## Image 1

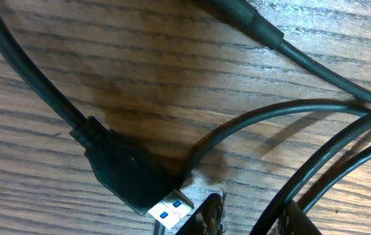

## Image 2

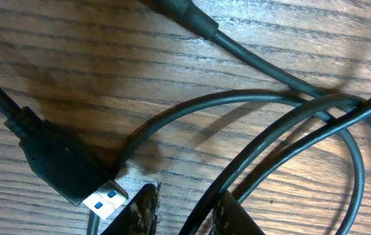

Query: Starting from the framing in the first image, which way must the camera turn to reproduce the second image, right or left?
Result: right
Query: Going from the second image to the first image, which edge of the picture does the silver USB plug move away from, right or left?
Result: left
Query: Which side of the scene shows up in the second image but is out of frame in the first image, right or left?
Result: right
